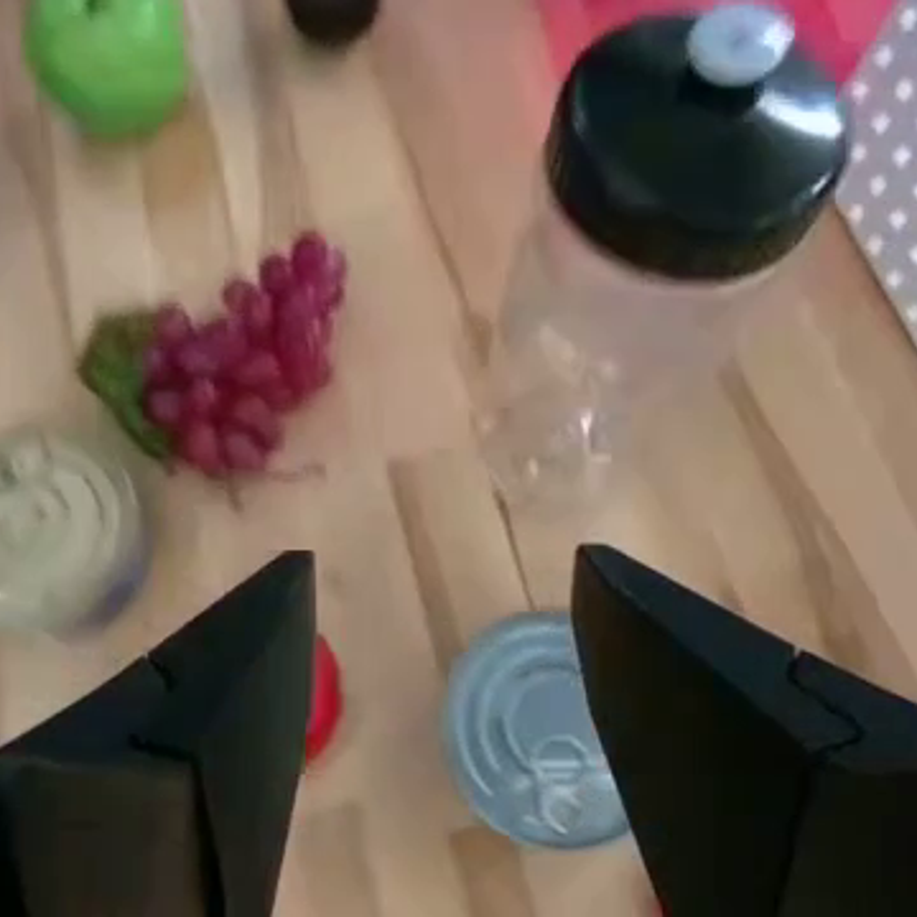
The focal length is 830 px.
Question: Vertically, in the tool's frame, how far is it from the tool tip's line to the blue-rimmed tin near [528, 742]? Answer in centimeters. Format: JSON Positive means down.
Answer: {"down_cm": 14.7}

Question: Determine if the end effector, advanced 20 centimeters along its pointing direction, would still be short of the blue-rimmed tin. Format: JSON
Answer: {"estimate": false}

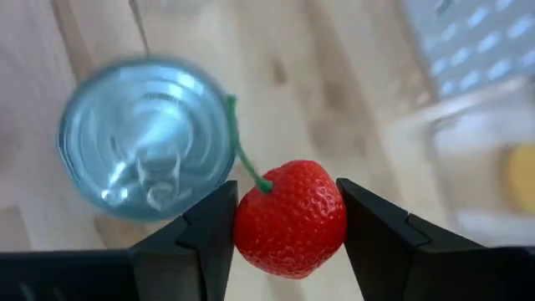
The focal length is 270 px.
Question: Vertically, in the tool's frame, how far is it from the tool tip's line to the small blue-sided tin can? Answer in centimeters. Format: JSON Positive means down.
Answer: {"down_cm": -1.3}

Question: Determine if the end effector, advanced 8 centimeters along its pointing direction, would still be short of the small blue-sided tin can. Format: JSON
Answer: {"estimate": false}

